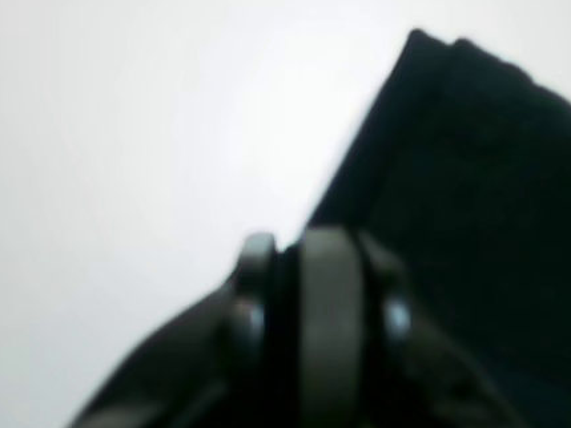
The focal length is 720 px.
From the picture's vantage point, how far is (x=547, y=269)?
0.174 meters

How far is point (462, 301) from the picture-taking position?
0.567 feet

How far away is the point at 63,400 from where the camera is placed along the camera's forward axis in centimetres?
17.4

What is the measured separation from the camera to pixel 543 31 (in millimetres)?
198

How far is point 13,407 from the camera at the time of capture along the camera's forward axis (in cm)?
17.3

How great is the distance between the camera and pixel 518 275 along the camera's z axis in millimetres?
174
